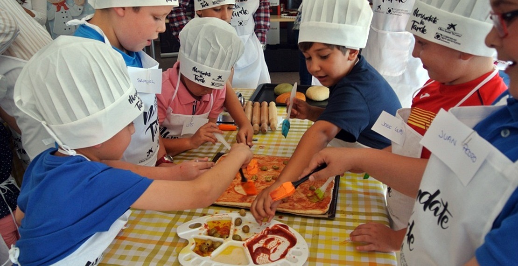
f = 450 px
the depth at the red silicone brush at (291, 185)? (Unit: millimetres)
1225 millimetres
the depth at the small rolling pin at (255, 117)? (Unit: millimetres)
1963 millimetres
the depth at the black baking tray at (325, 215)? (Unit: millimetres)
1289 millimetres
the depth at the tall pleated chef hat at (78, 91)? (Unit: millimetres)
1014 millimetres
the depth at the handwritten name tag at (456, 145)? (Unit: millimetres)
863 millimetres
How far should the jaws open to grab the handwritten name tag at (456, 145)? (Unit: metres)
0.084 metres
